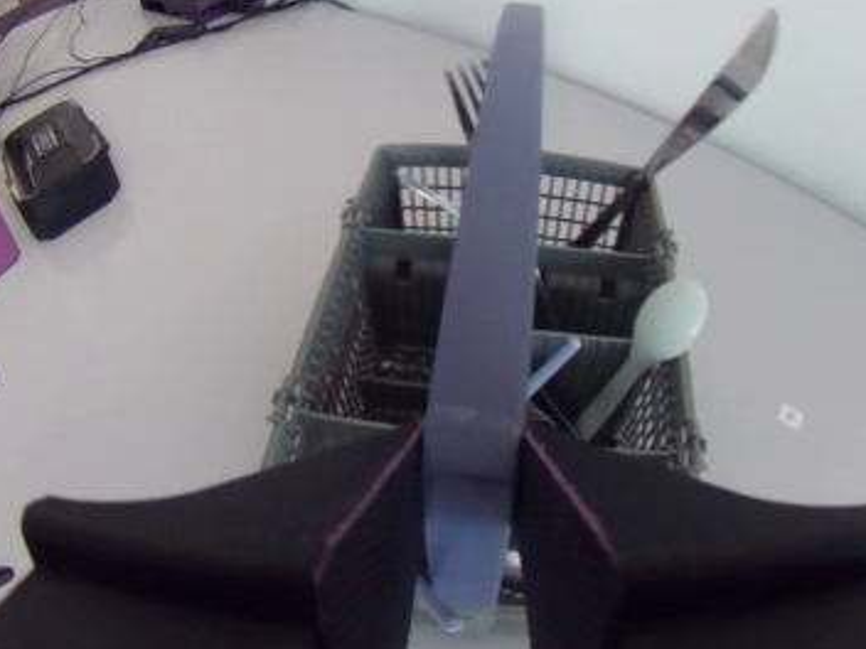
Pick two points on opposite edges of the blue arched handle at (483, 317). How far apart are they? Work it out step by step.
Physical size ≈ 1.7 cm
Edge pixels: (440, 311), (533, 324)
Size in pixels = sqrt((533 - 440)^2 + (324 - 311)^2) = 94 px
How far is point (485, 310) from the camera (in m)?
0.101
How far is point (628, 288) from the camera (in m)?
0.265
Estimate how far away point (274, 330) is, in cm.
35.6
